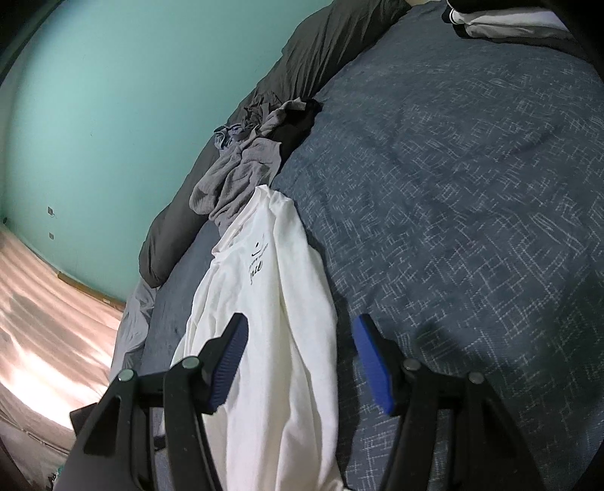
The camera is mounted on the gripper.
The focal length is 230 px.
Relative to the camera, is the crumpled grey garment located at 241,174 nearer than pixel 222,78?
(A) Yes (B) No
(A)

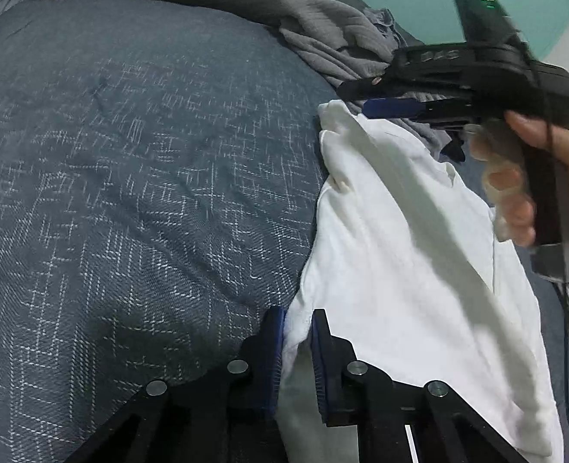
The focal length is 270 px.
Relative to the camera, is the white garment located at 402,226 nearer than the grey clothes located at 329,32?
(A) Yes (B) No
(A)

